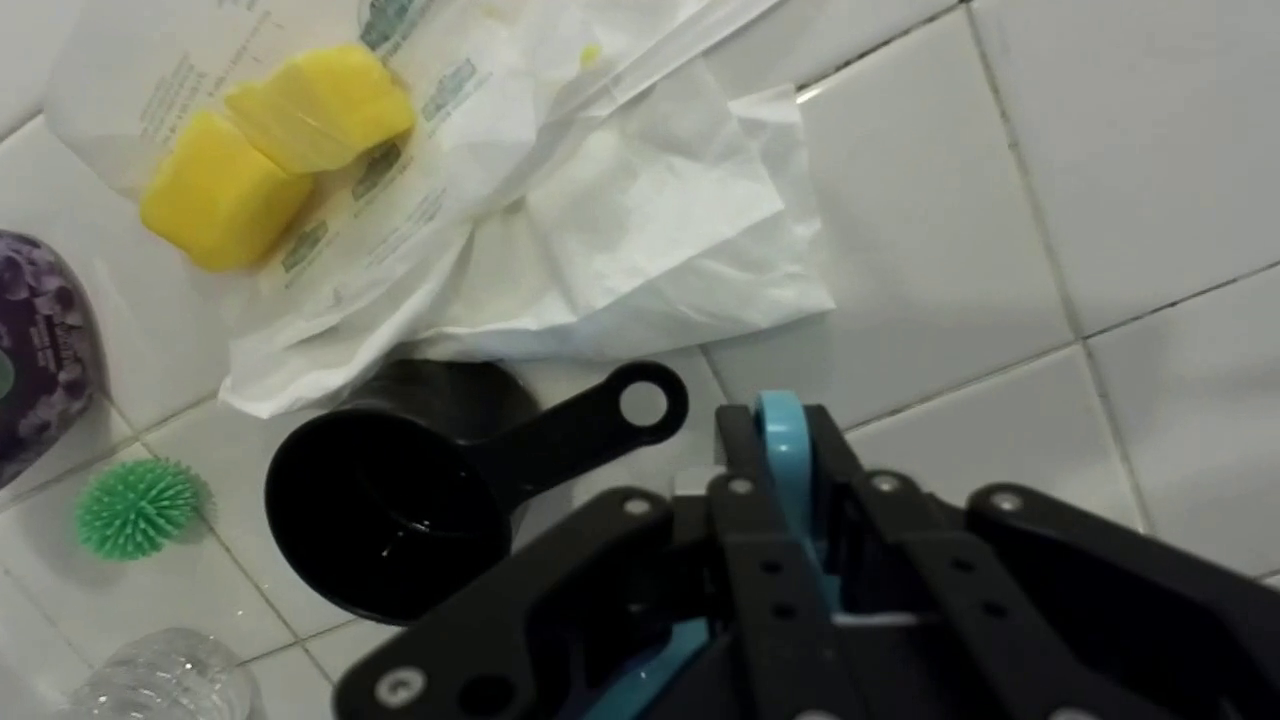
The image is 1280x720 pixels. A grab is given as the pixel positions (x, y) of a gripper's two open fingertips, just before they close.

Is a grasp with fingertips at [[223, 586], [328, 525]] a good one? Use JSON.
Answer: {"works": false, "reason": "misses"}

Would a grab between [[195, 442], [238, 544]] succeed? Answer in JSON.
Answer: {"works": false, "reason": "slips"}

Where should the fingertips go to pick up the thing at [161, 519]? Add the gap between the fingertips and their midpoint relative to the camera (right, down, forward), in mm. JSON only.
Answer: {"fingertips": [[148, 442], [181, 544]], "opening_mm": 47, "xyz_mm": [-194, 52, 297]}

